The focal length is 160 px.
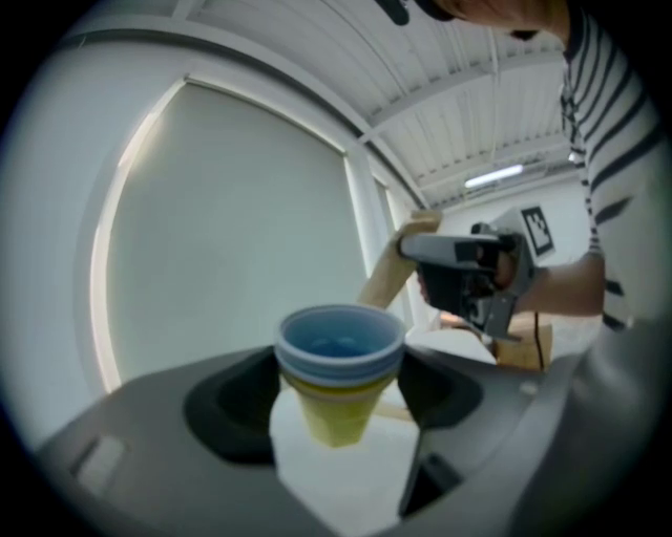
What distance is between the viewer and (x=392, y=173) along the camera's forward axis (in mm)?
2244

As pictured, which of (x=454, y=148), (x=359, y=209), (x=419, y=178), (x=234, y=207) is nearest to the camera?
(x=234, y=207)

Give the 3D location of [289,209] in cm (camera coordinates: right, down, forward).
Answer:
(-29.9, -35.9, 90.2)

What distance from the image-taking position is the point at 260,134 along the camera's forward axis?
0.81m

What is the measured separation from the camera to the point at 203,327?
0.46 m

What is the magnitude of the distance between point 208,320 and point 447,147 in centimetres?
333.4

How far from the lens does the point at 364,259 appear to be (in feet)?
4.71

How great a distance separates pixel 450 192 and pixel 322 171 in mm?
3720

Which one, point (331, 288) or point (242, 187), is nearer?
point (242, 187)

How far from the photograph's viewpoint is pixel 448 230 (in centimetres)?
377.8

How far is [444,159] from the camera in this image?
84.06 inches

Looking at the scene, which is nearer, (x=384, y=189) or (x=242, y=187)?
(x=242, y=187)

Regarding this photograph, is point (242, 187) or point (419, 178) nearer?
point (242, 187)

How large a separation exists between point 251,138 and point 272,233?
665 mm

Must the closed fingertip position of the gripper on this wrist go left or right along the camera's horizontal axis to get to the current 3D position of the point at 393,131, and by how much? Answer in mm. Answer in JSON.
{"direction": "right", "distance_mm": 690}

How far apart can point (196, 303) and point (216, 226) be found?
334mm

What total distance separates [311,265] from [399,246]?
815mm

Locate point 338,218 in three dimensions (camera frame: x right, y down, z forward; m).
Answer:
(0.000, -0.410, 1.266)

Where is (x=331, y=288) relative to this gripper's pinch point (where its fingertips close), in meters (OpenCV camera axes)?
(-0.057, 0.085, 0.930)

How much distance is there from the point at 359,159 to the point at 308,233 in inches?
45.24

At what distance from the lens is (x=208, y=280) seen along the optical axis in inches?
20.30

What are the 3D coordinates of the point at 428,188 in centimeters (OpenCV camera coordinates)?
(185.0, -164.5, 277.9)

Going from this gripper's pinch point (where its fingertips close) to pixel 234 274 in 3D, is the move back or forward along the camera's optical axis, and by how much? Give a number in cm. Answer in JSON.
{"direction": "forward", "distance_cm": 49.4}

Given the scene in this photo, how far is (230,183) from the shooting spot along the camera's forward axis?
640 millimetres

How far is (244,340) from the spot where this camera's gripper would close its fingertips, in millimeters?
666

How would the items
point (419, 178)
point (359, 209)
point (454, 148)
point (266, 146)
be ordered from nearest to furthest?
1. point (266, 146)
2. point (359, 209)
3. point (454, 148)
4. point (419, 178)

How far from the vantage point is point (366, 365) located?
0.251 feet
